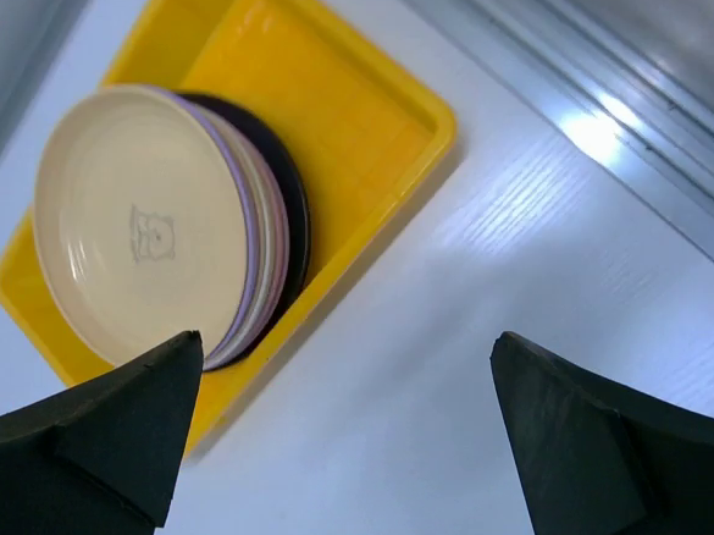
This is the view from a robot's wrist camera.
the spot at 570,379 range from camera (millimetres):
102
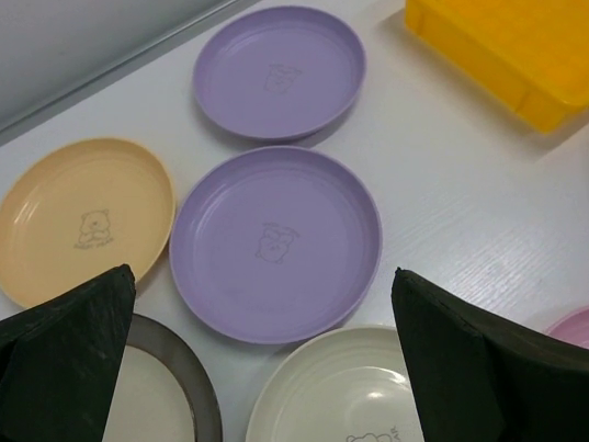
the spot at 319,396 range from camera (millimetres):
356
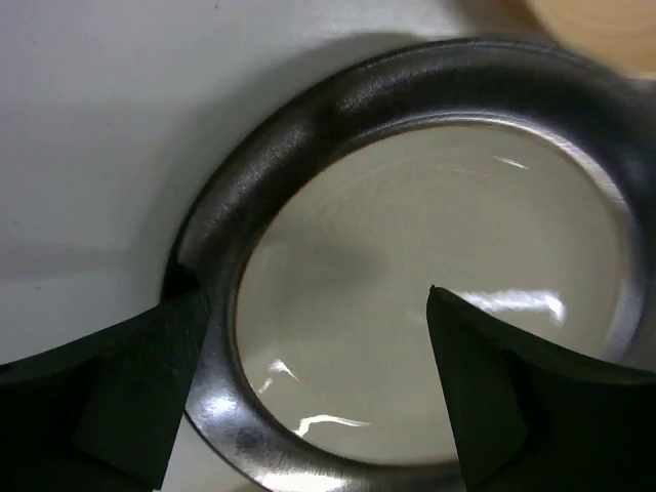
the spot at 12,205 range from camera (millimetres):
131
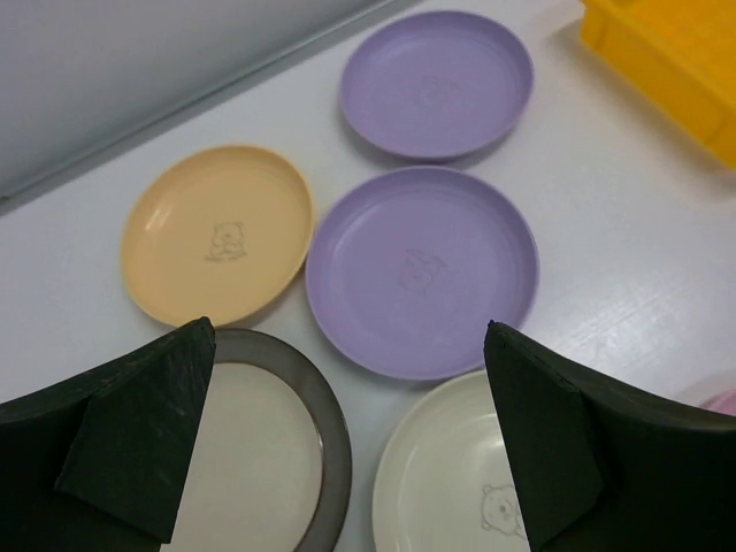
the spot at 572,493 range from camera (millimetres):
87
